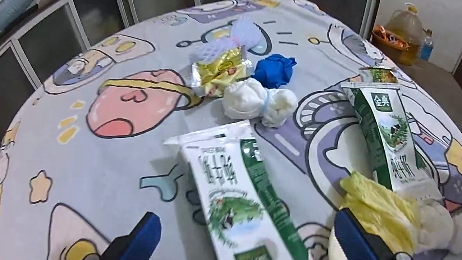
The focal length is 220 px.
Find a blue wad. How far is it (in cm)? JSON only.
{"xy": [274, 71], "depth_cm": 26.7}
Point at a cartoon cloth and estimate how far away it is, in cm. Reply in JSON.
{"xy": [104, 159], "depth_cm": 22.2}
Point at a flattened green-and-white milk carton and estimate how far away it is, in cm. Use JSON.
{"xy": [247, 216], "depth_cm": 16.5}
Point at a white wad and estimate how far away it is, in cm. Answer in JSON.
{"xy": [258, 101], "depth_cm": 22.4}
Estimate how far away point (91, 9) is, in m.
1.03
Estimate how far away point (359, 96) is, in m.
0.23
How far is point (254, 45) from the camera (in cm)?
34.8
